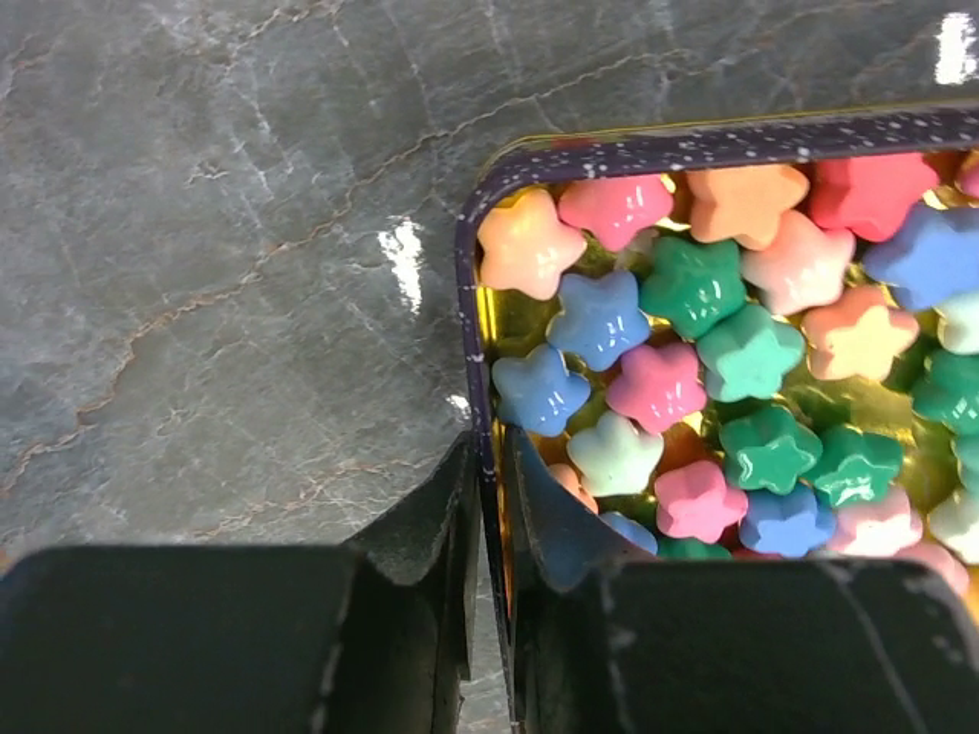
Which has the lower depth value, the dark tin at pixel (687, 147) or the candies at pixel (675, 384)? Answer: That would be the dark tin.
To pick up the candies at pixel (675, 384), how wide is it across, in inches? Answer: It measures about 0.9 in.
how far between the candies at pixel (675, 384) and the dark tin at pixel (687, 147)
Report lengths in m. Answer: Somewhere around 0.056 m.
